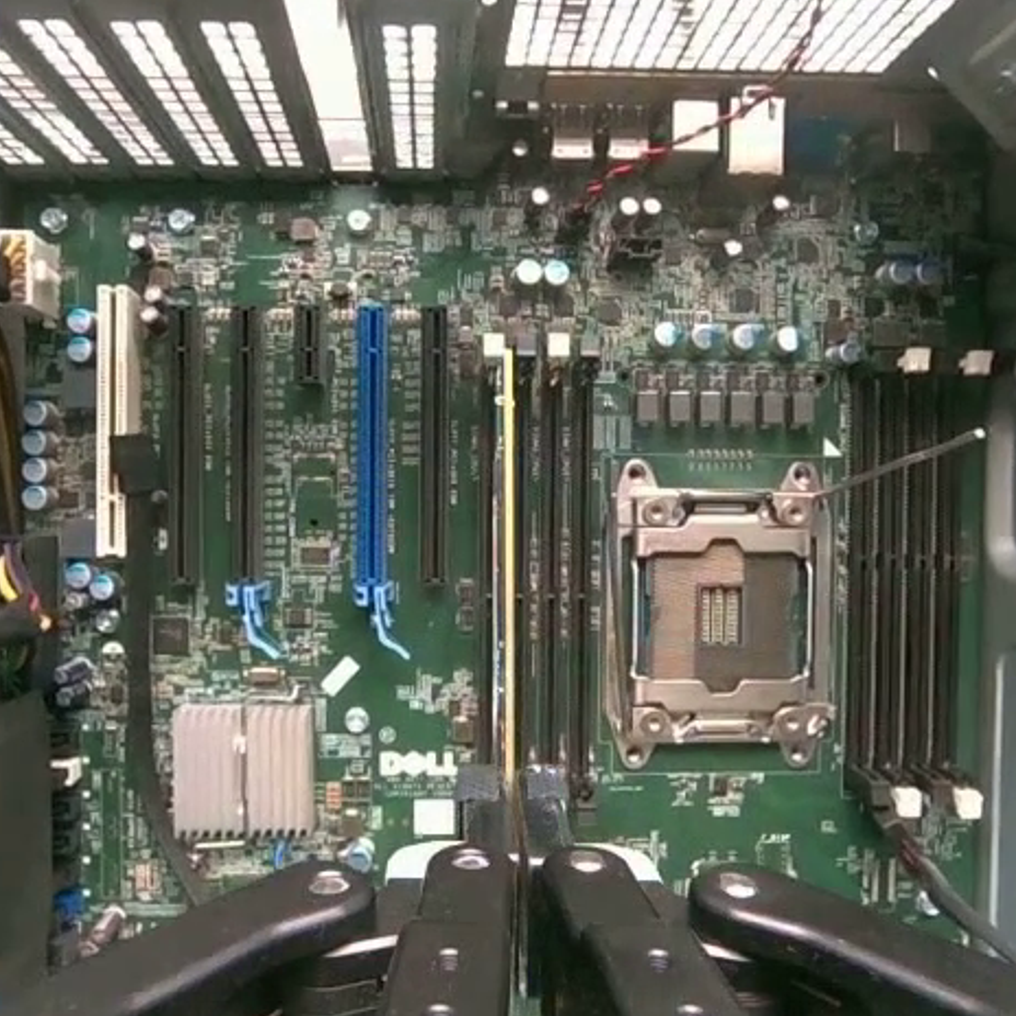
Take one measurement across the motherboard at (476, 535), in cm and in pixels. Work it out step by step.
Physical span ≈ 31.0 cm
Edges: (58, 539), (977, 532)
Apparent span = sqrt((977 - 58)^2 + (539 - 532)^2) = 919 px
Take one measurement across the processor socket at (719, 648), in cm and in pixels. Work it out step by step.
Physical span ≈ 8.5 cm
Edges: (719, 489), (719, 743)
Apparent span = 743 - 489 = 254 px
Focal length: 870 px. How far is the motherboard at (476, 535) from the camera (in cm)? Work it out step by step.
Depth = focal length * physical span / apparent span = 870 * 31.0 / 919 = 29.3 cm
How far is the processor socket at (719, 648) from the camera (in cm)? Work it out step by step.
Depth = focal length * physical span / apparent span = 870 * 8.5 / 254 = 29.1 cm
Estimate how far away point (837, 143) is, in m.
0.286
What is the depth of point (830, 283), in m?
0.291
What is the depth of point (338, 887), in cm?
10.0
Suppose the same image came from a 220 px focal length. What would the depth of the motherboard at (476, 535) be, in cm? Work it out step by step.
Depth = focal length * physical span / apparent span = 220 * 31.0 / 919 = 7.4 cm
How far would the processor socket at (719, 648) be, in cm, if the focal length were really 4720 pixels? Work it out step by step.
Depth = focal length * physical span / apparent span = 4720 * 8.5 / 254 = 158.0 cm
